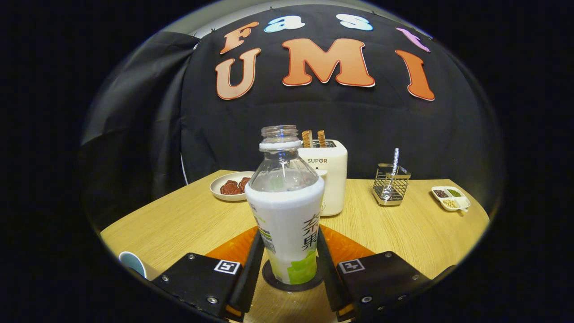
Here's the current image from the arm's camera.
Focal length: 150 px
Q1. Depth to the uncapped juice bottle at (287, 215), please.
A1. 8.2 cm

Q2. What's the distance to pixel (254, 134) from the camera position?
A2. 58.4 cm

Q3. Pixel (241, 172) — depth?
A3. 54.1 cm

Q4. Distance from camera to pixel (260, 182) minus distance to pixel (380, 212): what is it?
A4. -18.1 cm

